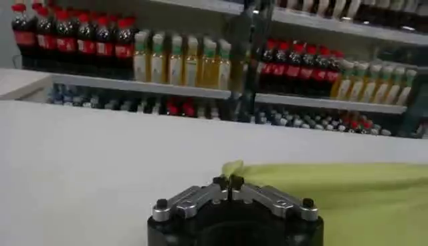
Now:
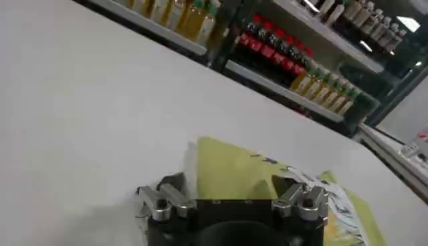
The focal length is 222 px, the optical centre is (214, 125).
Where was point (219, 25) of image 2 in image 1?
[236, 64]
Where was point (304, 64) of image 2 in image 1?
[337, 67]
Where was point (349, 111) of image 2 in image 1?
[409, 98]
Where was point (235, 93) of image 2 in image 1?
[280, 142]
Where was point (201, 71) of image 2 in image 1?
[236, 129]
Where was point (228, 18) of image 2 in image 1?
[242, 55]
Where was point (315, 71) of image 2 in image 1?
[352, 71]
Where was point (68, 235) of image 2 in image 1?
out of view
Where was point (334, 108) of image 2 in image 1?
[389, 100]
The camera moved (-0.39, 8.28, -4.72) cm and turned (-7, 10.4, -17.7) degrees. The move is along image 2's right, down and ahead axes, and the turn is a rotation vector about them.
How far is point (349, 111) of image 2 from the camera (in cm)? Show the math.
Same point in image 1: (409, 98)
Lens distortion: small
With the camera's turn undone = (409, 98) rotated by (7, -10.4, 17.7) degrees = (351, 124)
Parallax in y = 124 - 111 = 13 px
Pixels from centre = 124 - 125 = -1 px
Depth = (focal length · move down - pixels from centre · move ahead) / parallax = (222 · 8.28 - (-1) · (-4.72)) / 13 = (1838.16 - 4.72) / 13 = 1833.44 / 13 = 141.0 cm
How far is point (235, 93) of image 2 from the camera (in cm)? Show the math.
Same point in image 1: (280, 142)
Lens distortion: small
With the camera's turn undone = (280, 142) rotated by (7, -10.4, 17.7) degrees = (234, 128)
Parallax in y = 128 - 93 = 35 px
Pixels from centre = 128 - 125 = 3 px
Depth = (focal length · move down - pixels from centre · move ahead) / parallax = (222 · 8.28 - 3 · (-4.72)) / 35 = (1838.16 - (-14.16)) / 35 = 1852.32 / 35 = 52.9 cm
